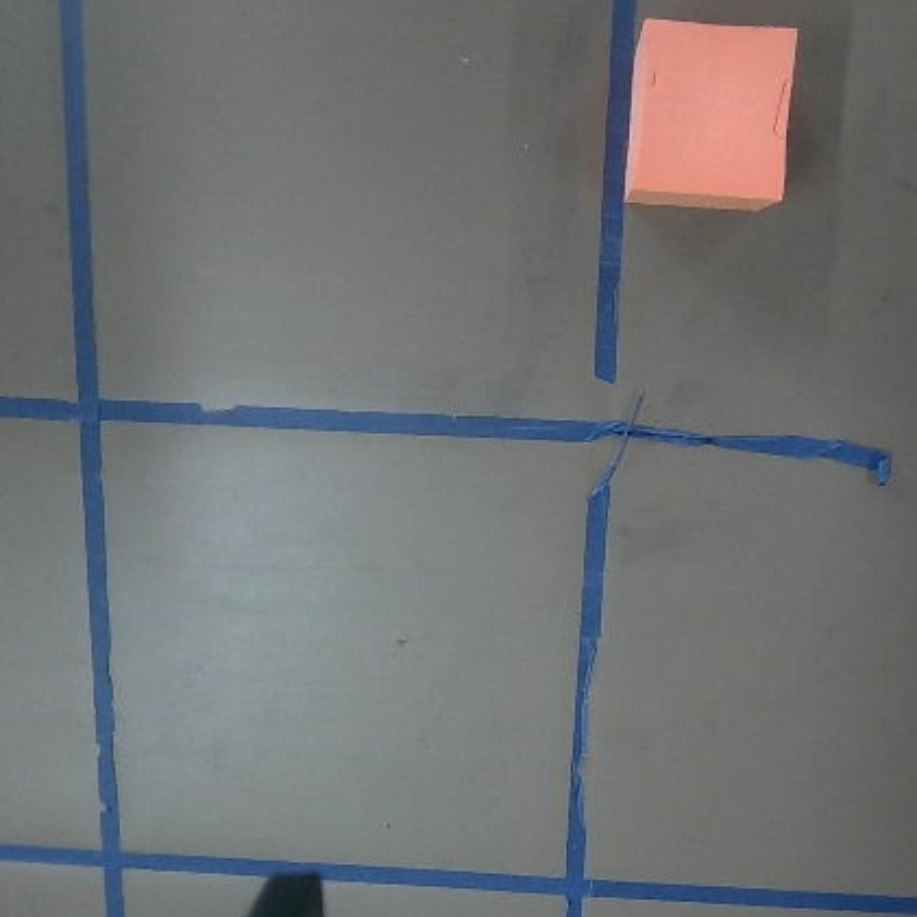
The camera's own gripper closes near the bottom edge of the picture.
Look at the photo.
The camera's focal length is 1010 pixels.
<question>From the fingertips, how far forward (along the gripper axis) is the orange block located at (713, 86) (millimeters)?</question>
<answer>About 247 millimeters, forward only.</answer>
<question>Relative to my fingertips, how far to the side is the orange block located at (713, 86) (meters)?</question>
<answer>Best guess: 0.048 meters to the right.</answer>
